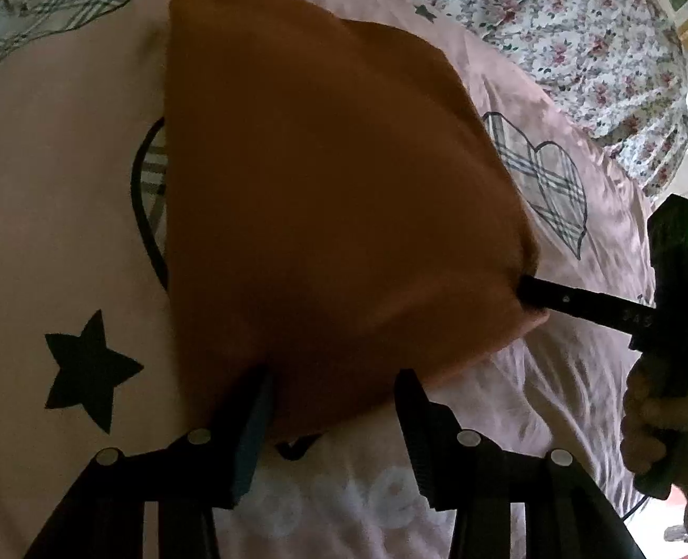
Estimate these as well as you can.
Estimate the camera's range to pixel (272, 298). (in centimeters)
12.7 cm

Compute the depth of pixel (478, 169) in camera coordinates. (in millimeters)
201 mm

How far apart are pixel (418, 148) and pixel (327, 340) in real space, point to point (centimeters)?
12.2 cm

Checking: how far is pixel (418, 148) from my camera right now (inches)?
7.0 in

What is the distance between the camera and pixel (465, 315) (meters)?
0.166 m

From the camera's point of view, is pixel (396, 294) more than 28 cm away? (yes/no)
No

